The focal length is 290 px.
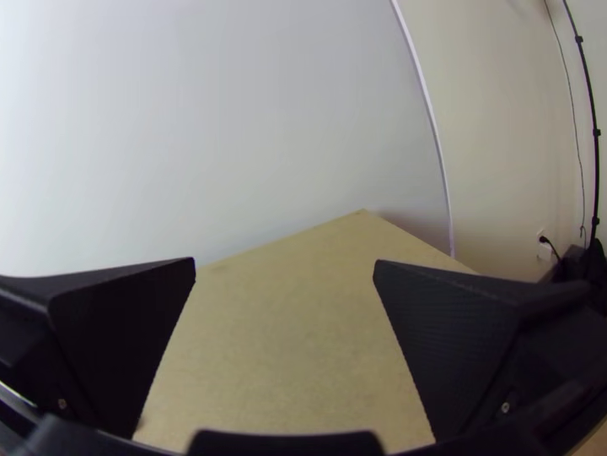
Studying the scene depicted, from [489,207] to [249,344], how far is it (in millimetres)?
805

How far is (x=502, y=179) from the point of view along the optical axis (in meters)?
0.756

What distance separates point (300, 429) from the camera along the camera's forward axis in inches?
7.51

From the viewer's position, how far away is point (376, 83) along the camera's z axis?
23.11 inches

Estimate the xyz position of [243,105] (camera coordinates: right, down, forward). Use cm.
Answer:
(-12.0, -24.4, 53.4)

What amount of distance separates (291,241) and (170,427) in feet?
1.330

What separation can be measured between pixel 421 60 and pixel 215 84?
505mm

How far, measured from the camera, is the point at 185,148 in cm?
52.9

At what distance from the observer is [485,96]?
2.186 feet

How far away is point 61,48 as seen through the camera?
0.383 meters

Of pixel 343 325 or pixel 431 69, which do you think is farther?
pixel 431 69

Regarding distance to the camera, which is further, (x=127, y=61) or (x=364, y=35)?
(x=364, y=35)

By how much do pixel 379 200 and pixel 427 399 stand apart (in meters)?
0.621

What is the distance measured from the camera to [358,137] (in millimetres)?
611

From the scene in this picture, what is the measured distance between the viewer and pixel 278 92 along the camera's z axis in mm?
544

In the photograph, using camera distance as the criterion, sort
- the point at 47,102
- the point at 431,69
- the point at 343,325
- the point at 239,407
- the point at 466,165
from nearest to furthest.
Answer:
the point at 239,407, the point at 343,325, the point at 47,102, the point at 431,69, the point at 466,165

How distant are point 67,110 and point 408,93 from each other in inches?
31.28

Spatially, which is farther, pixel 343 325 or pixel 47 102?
pixel 47 102

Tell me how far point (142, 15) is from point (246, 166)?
0.419m

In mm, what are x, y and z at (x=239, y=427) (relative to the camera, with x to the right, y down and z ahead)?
(-50, 174, 202)

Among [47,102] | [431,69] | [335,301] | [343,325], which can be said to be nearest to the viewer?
[343,325]

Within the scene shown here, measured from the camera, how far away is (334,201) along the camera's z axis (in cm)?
63.7

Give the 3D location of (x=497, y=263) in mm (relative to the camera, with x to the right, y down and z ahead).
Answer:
(681, 143, 848)
